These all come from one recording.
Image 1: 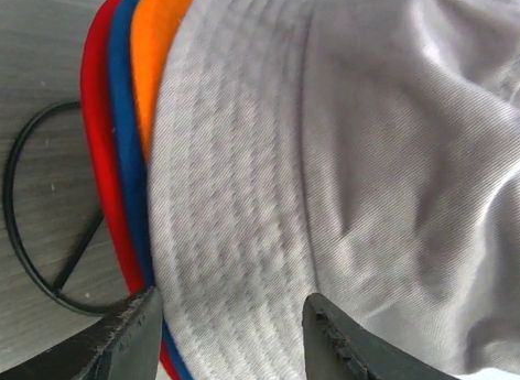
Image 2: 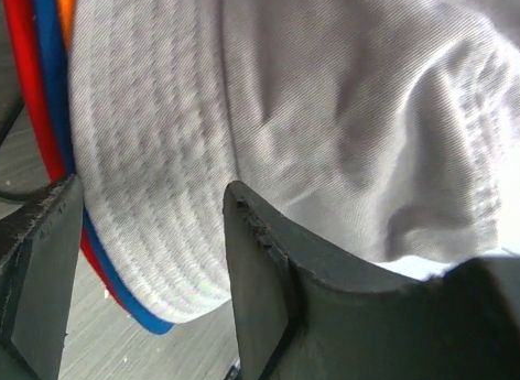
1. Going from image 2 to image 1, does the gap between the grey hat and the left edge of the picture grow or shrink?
grow
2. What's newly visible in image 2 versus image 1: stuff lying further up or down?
down
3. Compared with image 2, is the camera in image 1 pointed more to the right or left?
left
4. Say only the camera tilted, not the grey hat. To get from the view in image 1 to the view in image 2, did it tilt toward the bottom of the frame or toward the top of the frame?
toward the bottom of the frame
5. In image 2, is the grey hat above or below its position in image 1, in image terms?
above
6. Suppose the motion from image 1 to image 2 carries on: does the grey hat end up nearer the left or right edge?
left
